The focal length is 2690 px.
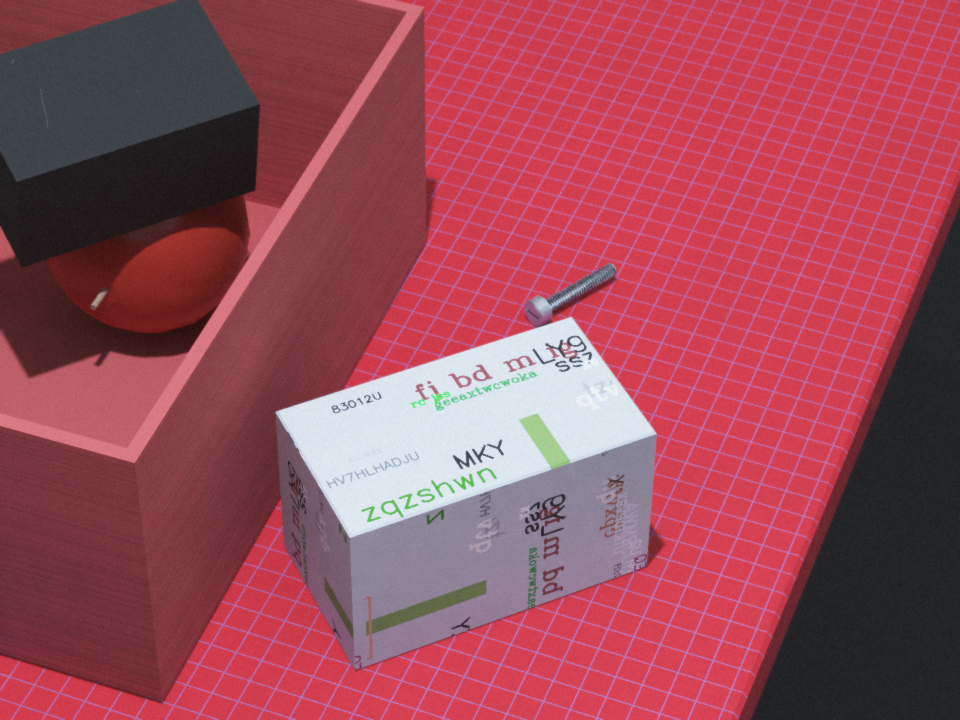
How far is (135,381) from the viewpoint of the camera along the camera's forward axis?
1053mm

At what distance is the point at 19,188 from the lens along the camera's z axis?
95.3cm

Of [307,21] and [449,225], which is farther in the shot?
[449,225]

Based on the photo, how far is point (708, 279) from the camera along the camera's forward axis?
110.6 centimetres

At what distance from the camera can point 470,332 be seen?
3.549 ft

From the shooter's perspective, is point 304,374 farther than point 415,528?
Yes

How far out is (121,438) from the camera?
1030mm

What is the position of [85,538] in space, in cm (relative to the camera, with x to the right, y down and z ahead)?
(-13.1, 5.9, 89.5)

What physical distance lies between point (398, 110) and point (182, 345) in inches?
5.08

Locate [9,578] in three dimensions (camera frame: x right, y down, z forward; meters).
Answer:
(-0.162, 0.075, 0.925)

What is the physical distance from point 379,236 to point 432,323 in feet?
0.17

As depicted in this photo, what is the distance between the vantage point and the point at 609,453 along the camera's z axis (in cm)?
93.8

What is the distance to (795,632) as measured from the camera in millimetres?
2106

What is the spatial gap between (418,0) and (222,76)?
0.27 meters

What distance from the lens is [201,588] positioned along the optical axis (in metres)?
0.95

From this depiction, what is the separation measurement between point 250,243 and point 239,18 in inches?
3.89

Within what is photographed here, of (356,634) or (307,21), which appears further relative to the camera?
(307,21)
